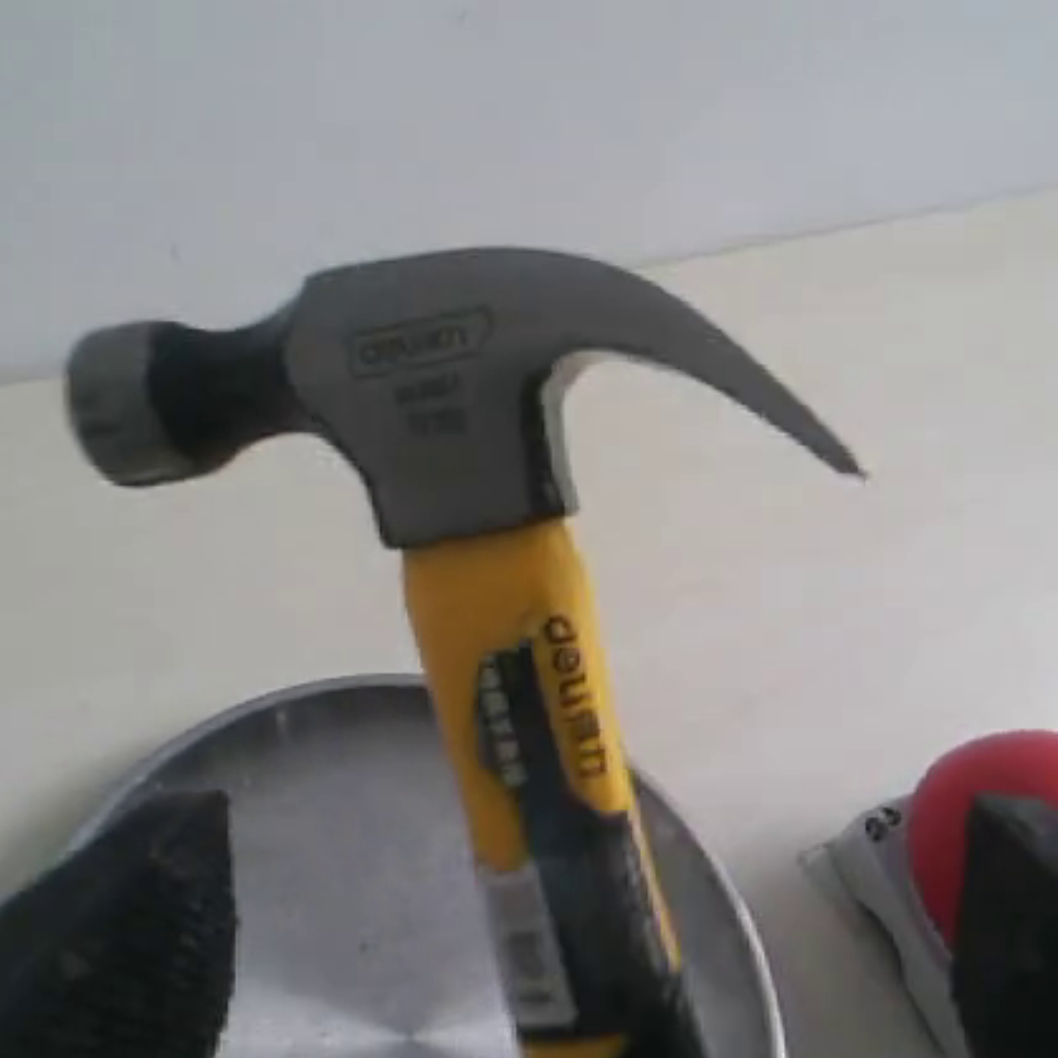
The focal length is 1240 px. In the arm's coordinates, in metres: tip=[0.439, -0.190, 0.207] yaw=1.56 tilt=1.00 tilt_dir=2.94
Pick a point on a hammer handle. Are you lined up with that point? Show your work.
Hammer handle: at (502, 606)
Where the gripper would land, going straight down: (491, 1024)
Offset right in the picture: about -0.007 m
Offset up in the picture: about 0.042 m
Picture right, in the arm's axes = (cos(yaw), sin(yaw)) = (cos(1.56), sin(1.56)) = (0.011, 1.000)
Picture up, in the arm's axes = (-sin(yaw), cos(yaw)) = (-1.000, 0.011)
Move = offset right * picture right + offset up * picture up = -0.007 * (0.011, 1.000) + 0.042 * (-1.000, 0.011) = (-0.042, -0.007) m
Target = tip + move = (0.439, -0.190) + (-0.042, -0.007) = (0.397, -0.197) m
Distance to move = sqrt((-0.042)^2 + (-0.007)^2) = 0.043 m
Lined up (within 0.02 m)? 0.043 >= 0.02, so no
